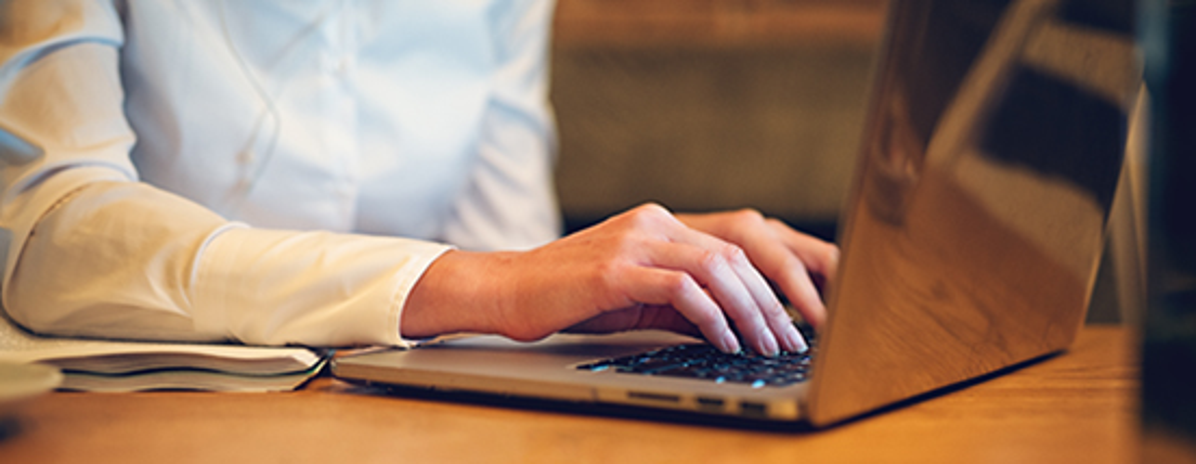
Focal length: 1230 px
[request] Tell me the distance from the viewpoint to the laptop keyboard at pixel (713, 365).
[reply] about 585 millimetres
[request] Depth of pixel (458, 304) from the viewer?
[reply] about 662 millimetres
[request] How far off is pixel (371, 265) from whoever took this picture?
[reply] about 680 millimetres
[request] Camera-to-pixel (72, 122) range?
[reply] about 758 millimetres
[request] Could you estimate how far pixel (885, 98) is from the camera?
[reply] about 459 millimetres
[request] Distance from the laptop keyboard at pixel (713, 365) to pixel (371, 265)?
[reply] about 208 millimetres
